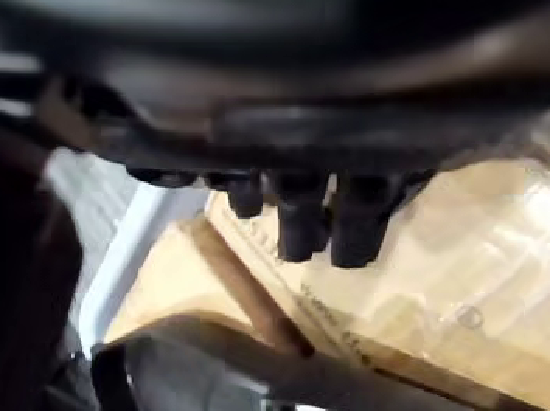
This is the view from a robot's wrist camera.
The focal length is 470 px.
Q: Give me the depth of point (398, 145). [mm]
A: Approximately 69mm
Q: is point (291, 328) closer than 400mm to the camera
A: Yes
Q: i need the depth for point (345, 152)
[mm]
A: Approximately 70mm
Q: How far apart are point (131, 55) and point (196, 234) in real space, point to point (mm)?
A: Approximately 166mm
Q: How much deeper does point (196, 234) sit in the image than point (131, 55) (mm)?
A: Approximately 162mm
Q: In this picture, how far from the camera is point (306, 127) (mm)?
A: Approximately 64mm
